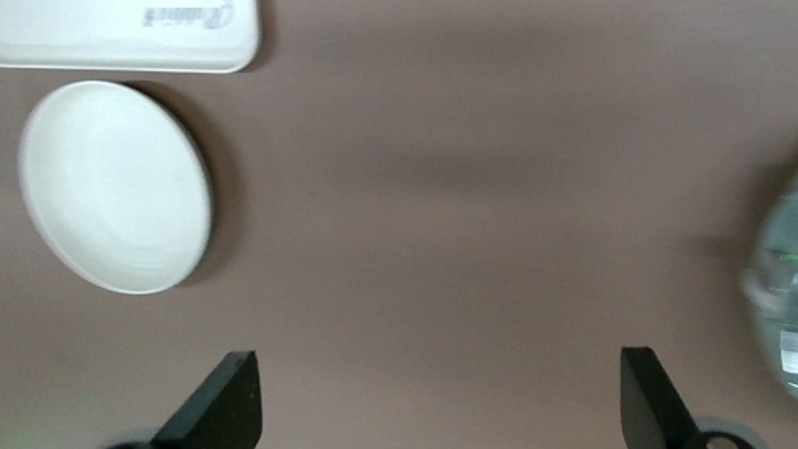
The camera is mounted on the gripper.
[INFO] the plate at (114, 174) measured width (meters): 0.205
